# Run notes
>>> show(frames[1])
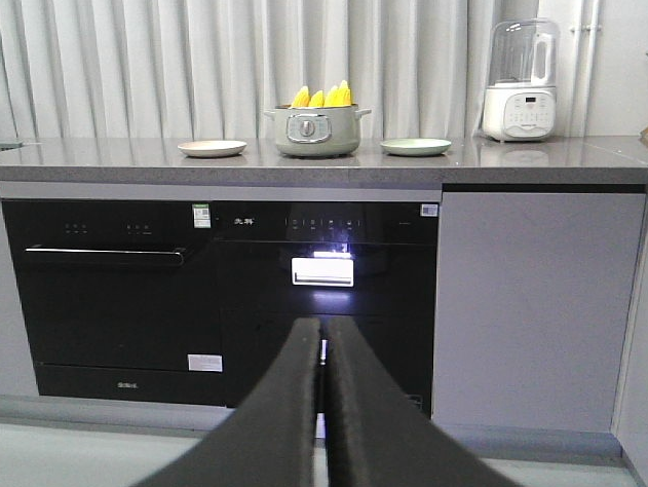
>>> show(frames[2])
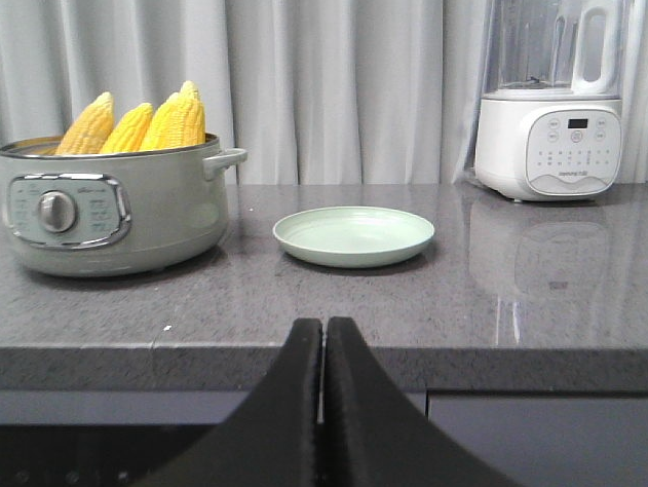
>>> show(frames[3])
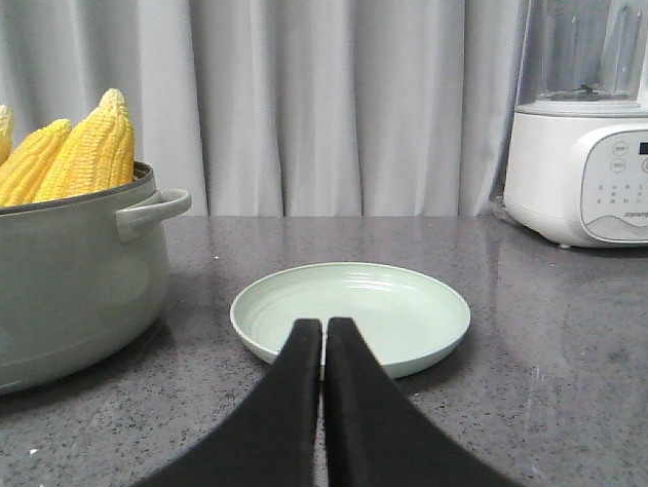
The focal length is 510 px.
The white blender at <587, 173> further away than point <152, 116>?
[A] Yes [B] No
[B]

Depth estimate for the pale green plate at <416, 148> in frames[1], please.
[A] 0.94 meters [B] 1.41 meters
[B]

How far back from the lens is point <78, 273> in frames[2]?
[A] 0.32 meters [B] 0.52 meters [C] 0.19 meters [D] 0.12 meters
[B]

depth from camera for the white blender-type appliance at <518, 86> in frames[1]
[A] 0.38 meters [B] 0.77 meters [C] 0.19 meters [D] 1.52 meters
[D]

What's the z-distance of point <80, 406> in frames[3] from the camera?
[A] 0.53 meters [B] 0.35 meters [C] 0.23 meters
[B]

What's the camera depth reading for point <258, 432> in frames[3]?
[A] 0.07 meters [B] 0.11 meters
[A]

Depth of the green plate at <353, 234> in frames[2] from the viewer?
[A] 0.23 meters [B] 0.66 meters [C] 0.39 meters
[B]

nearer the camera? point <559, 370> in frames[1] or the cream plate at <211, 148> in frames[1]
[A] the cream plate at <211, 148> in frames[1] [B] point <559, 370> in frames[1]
[B]

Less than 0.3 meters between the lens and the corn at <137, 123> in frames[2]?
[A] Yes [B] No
[B]

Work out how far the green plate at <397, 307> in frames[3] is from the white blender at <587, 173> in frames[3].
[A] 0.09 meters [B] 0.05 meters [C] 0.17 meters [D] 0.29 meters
[D]

